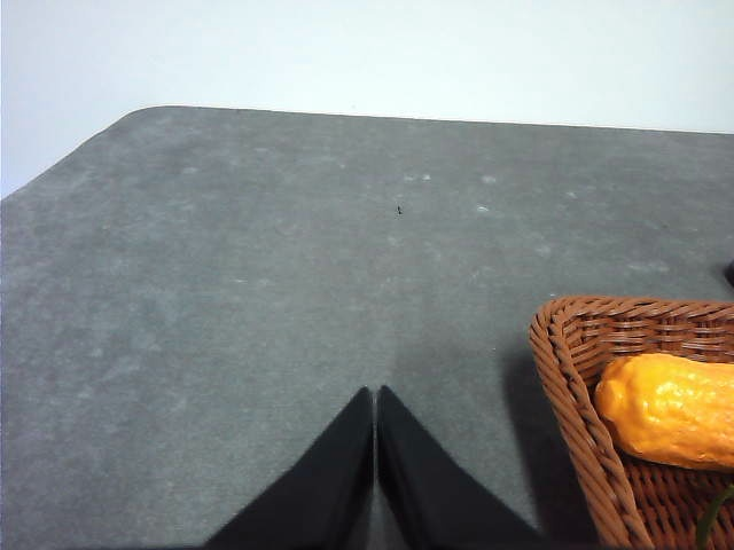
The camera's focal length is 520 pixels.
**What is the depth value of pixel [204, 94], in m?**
0.714 meters

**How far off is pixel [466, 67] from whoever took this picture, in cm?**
69.3 centimeters

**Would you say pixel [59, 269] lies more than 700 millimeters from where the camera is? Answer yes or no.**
no

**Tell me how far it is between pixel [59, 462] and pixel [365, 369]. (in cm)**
15.6 centimeters

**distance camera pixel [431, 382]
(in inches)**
11.8 inches

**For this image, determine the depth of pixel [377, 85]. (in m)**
0.707 meters

